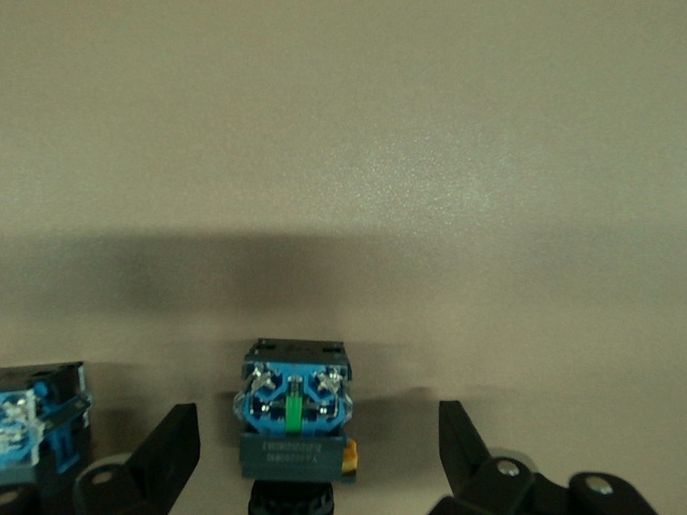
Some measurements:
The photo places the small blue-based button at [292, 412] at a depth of 5.4 inches.
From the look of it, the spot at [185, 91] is 6.0 inches from the camera.
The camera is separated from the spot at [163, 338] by 6.3 inches.
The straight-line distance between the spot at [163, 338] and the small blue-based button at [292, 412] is 2.4 inches.
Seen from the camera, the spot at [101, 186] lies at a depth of 6.1 inches.
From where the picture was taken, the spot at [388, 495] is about 6.7 inches away.
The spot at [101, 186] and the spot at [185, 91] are 1.9 inches apart.
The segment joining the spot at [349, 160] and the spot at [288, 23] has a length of 2.2 inches.
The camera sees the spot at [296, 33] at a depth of 6.0 inches.
